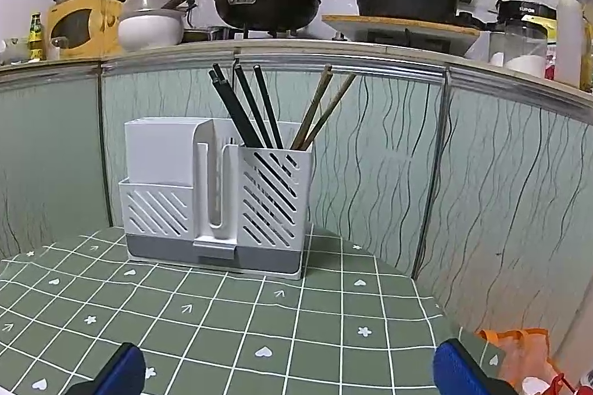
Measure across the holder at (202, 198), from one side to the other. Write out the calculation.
Physical size ≈ 19.6 cm
Opposite edges: (205, 266), (222, 119)
Apparent size = √((222 − 205)² + (266 − 119)²) = 148 px
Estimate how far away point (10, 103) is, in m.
0.607
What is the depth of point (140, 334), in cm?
33.5
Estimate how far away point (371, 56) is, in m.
0.611
